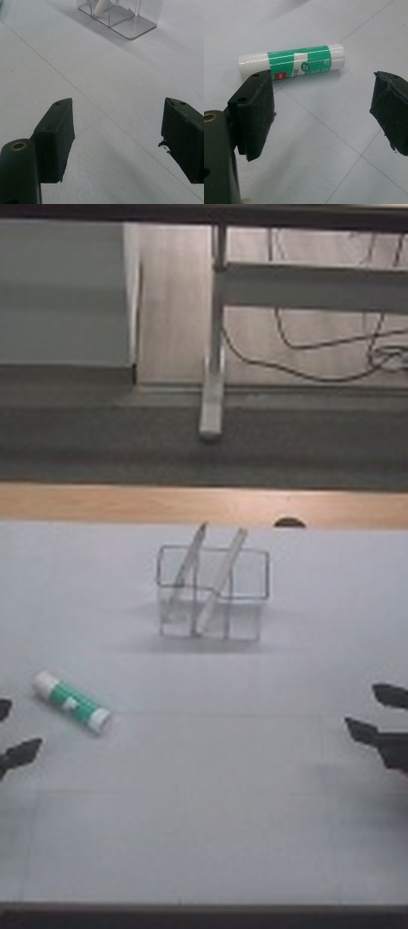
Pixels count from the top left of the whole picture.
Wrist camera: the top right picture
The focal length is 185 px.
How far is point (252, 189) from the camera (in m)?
0.127
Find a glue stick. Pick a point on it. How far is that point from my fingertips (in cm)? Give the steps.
Where the fingertips would meet: pixel (319, 94), depth ≈ 10.8 cm
Glue stick: pixel (291, 62), depth ≈ 16.3 cm
Ahead = object depth − fingertip depth = 16.3 − 10.8 = 5.5 cm
Right of the fingertips ≈ -2.2 cm
Down from the fingertips ≈ -3.0 cm
Straight-line distance = √(ahead² + right² + down²) = √(5.5² + (-2.2)² + (-3.0)²) = 6.6 cm
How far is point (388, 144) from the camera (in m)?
0.153
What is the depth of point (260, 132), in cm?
8.9
